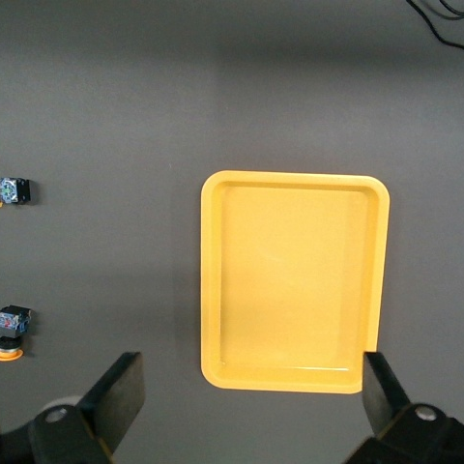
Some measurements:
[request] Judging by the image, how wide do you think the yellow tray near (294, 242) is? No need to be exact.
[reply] approximately 0.26 m
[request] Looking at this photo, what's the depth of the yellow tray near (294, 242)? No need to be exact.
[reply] approximately 0.56 m
